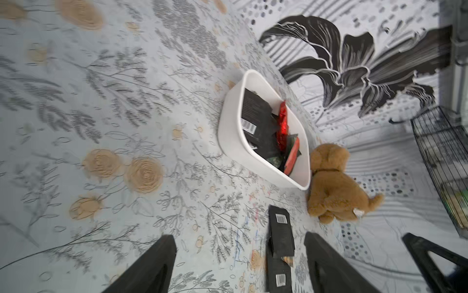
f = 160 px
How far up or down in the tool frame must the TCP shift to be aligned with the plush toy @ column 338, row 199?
222 mm down.

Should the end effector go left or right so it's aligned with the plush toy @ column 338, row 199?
Right.

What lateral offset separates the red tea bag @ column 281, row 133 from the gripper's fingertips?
93 mm right.

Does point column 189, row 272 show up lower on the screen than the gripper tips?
Yes.

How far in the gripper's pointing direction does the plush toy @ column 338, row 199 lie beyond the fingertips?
About 267 mm.

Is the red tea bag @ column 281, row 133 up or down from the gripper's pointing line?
Down.

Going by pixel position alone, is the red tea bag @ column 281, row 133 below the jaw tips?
No.

